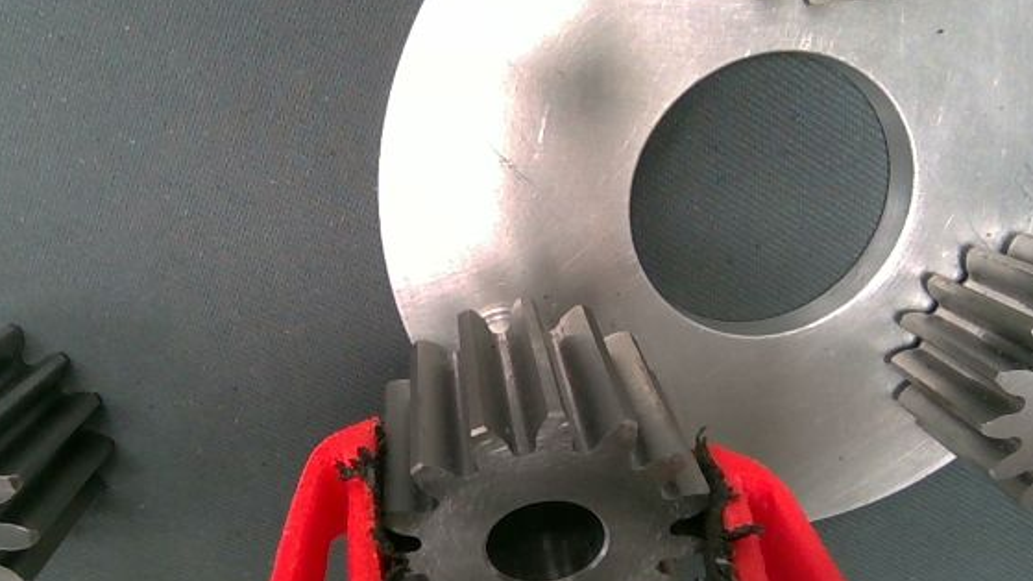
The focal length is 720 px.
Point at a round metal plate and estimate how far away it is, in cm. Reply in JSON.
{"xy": [579, 10], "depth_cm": 11.8}
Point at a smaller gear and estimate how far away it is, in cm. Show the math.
Position in the image: (542, 476)
Edges: (387, 472), (701, 472)
Size in the image = 701 − 387 = 314 px
Real size ≈ 3.8 cm
Distance from the camera = focal length × real size ÷ size in the image = 720 × 3.8 ÷ 314 = 8.7 cm
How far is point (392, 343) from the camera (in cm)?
14.2
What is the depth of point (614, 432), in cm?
8.1
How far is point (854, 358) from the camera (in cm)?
14.0
